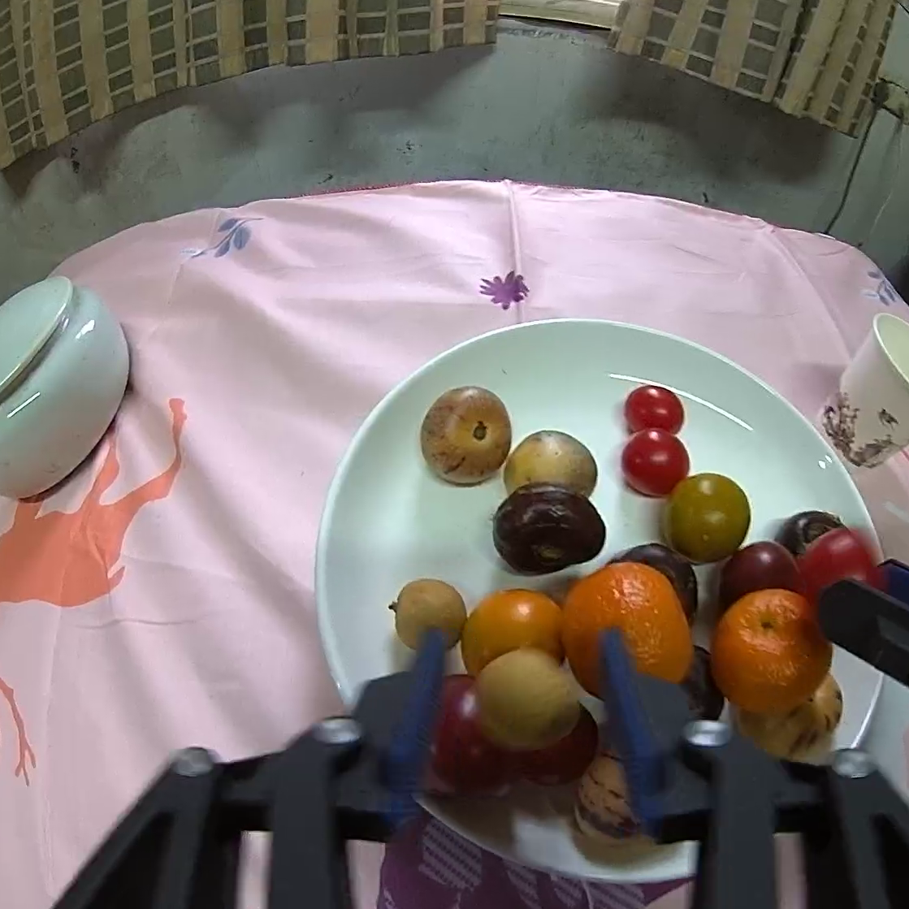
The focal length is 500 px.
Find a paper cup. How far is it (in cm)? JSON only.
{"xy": [896, 389], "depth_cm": 20.0}
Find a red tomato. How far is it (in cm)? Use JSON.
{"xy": [657, 462], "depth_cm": 21.9}
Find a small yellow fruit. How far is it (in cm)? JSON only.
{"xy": [526, 697], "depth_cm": 12.0}
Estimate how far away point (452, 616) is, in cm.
17.4
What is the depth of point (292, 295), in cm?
26.9
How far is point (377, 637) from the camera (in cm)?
17.8
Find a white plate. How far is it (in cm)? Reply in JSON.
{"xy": [396, 525], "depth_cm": 20.9}
